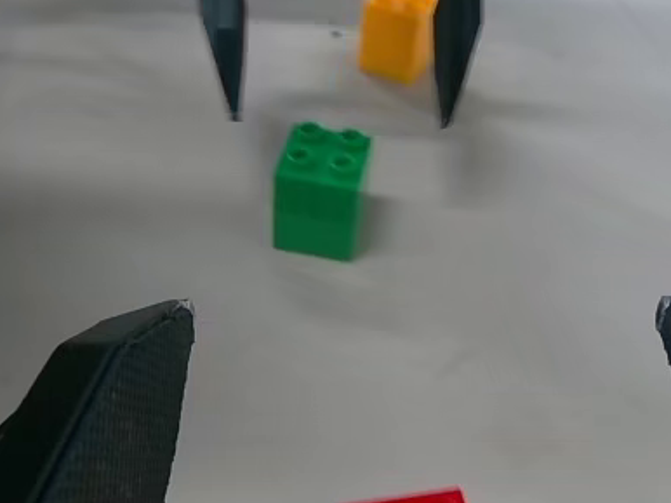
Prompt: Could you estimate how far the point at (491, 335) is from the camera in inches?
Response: 8.9 in.

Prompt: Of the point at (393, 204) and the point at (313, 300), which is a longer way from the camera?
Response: The point at (393, 204) lies farther out.

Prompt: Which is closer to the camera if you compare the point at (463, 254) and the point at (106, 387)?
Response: The point at (106, 387) sits closer.

